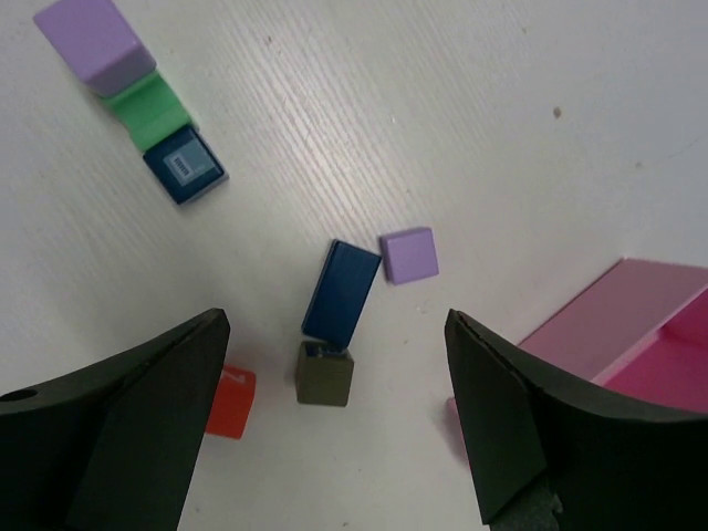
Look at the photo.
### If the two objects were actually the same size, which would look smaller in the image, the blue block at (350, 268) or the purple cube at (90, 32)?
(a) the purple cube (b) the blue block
b

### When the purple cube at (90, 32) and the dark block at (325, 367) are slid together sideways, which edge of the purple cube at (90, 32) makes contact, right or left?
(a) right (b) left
a

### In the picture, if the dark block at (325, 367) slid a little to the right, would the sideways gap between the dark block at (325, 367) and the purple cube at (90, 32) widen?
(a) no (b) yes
b

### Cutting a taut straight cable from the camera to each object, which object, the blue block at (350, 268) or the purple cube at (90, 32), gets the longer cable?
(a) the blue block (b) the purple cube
a

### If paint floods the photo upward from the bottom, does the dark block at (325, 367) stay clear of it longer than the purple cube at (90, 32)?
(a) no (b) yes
a

